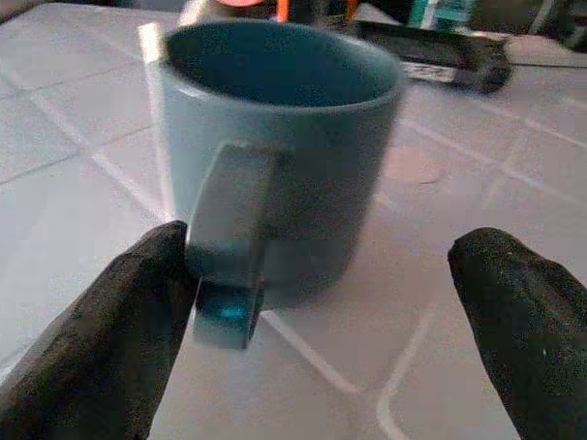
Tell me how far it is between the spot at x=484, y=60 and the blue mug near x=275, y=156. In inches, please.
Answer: 13.5 in.
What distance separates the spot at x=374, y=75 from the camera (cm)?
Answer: 13.5 cm.
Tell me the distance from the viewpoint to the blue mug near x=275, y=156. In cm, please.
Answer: 8.7 cm.
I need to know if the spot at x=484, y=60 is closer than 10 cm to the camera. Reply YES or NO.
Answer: NO.
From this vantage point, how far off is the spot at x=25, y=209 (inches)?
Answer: 7.1 in.
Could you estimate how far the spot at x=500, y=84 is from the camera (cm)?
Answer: 35.4 cm.
